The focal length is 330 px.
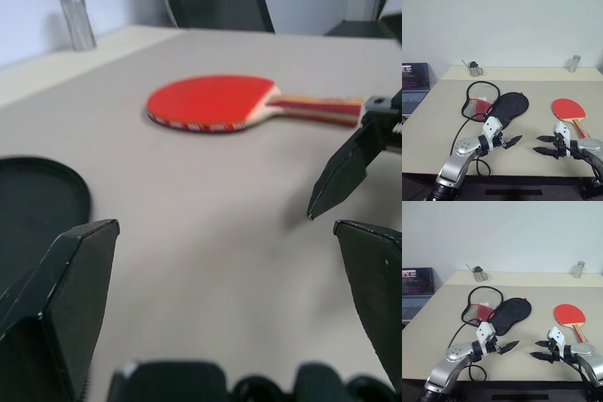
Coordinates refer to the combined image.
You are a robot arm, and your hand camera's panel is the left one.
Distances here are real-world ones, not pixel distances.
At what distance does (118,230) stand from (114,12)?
0.81 m

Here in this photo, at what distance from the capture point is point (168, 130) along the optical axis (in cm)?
35.7

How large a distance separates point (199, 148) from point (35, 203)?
0.15m

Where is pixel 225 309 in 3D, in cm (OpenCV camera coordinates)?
(1.4, 6.2, 18.8)

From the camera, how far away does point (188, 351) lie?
17.0cm

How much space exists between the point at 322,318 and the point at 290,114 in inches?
9.58

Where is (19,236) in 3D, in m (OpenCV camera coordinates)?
(-0.131, 0.026, 0.236)

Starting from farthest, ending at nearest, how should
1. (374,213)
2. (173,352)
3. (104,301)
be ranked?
(374,213)
(173,352)
(104,301)

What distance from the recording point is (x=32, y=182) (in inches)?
11.25

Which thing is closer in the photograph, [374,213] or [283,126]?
[374,213]

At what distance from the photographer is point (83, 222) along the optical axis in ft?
0.79

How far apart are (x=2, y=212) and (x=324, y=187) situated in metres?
0.24

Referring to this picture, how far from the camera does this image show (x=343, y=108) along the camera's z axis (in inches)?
12.96

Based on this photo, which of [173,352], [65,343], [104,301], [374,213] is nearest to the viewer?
[65,343]

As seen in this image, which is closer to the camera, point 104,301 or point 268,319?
point 104,301

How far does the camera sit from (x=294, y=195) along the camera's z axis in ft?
0.86

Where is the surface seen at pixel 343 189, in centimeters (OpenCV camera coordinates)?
(8.7, -0.7, 19.9)

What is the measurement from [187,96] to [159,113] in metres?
0.05

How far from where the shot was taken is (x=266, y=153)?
31.2 centimetres

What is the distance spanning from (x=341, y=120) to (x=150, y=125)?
20.3cm

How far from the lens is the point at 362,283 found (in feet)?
0.29

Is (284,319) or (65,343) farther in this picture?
(284,319)

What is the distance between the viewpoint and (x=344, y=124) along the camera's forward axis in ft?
1.10
